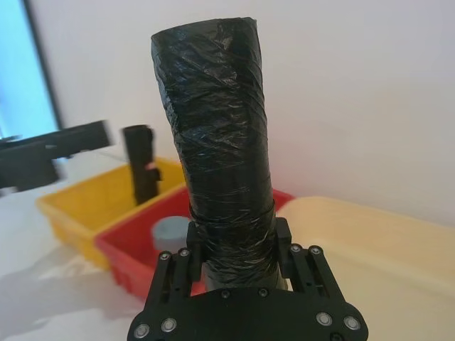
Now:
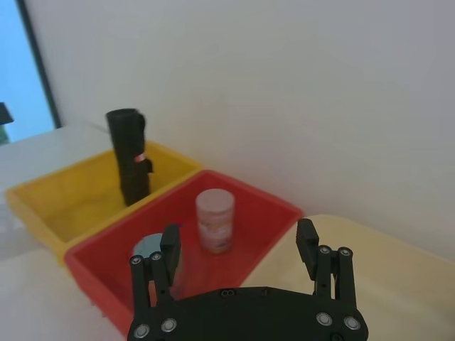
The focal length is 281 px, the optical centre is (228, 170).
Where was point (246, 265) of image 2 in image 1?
hidden
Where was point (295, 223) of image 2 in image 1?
[286, 204]
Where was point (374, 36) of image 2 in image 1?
[332, 49]
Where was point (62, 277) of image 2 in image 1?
[87, 268]
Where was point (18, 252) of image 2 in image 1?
[45, 252]
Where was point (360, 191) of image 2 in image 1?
[340, 178]
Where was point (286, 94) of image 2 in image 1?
[270, 102]
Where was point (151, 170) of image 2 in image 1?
[160, 178]
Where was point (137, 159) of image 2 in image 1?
[147, 167]
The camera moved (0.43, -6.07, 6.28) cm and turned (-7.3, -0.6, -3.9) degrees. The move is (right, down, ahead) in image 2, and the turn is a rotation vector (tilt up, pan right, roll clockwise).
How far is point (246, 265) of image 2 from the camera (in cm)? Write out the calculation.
Match in image 1: hidden, so can't triangulate
Estimated depth ≈ 37.0 cm
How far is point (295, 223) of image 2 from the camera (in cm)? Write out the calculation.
Match in image 1: (286, 204)
Lens distortion: small
With the camera's turn undone = (286, 204) rotated by (7.3, 0.6, 3.9) degrees = (287, 172)
Parallax in y = 172 - 223 = -51 px
Pixels from centre = 172 - 170 = 2 px
Depth = (focal length * move down - pixels from centre * move ahead) / parallax = (281 * (-6.07) - 2 * 6.28) / (-51) = (-1705.67 - 12.56) / (-51) = -1718.23 / (-51) = 33.7 cm
